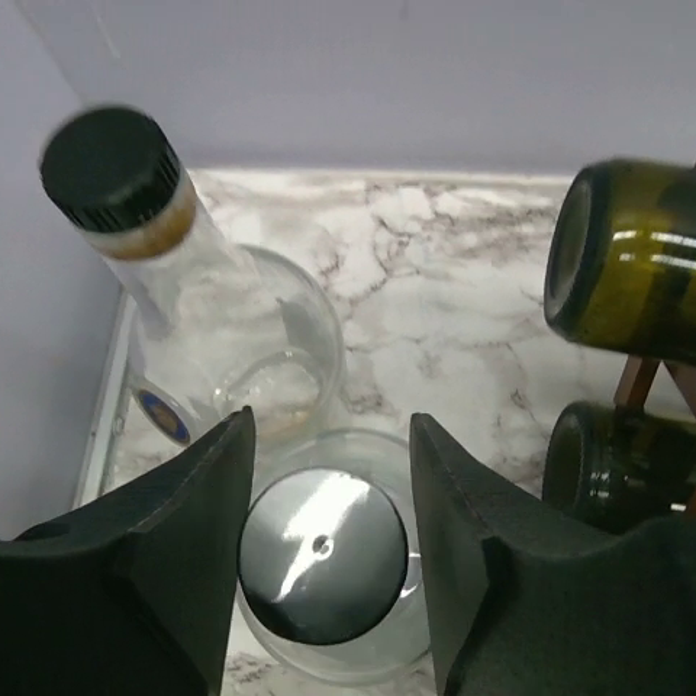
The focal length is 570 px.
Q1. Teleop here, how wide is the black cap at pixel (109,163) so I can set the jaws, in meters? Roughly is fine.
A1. 0.03 meters

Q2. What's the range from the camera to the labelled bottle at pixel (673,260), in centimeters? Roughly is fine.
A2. 19 centimeters

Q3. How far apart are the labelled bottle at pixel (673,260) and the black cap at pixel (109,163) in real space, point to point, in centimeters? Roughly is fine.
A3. 18 centimeters

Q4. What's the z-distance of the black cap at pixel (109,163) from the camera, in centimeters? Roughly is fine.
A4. 12 centimeters

